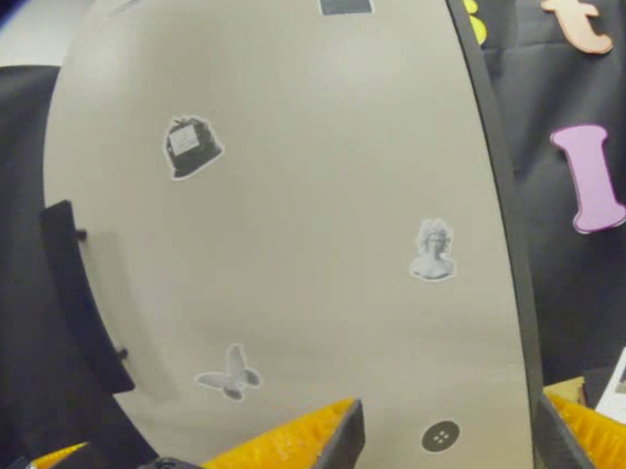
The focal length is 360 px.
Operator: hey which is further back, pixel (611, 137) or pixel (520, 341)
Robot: pixel (611, 137)
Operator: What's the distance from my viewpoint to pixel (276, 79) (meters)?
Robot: roughly 0.222 m
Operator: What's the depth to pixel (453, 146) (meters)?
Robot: roughly 0.236 m
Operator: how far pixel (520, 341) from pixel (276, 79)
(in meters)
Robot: roughly 0.299 m
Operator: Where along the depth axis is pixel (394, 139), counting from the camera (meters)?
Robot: roughly 0.231 m
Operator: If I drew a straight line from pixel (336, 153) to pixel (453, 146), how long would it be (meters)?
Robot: roughly 0.087 m
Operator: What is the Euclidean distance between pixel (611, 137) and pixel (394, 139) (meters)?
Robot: roughly 0.774 m
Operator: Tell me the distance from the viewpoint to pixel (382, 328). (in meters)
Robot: roughly 0.227 m
